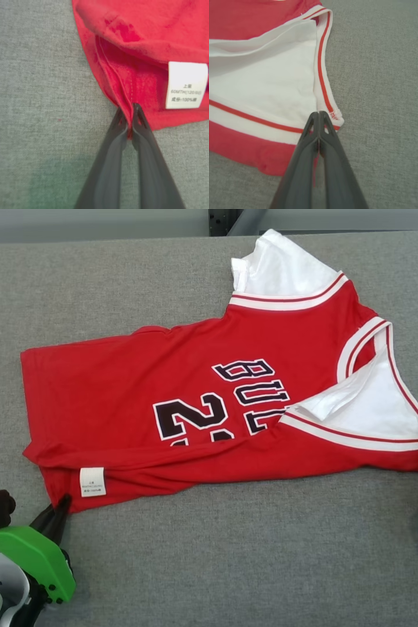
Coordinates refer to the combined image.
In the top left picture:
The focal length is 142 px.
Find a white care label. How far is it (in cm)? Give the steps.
Location: (186, 85)
Endpoints: (185, 108), (188, 62)
Size in the image = sqrt((188 - 185)^2 + (108 - 62)^2) = 46 px
Actual size ≈ 3.3 cm
Depth = focal length * actual size / size in the image = 142 * 3.3 / 46 = 10.2 cm
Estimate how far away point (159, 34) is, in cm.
12.6
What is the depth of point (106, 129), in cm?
9.4
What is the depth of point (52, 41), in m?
0.103
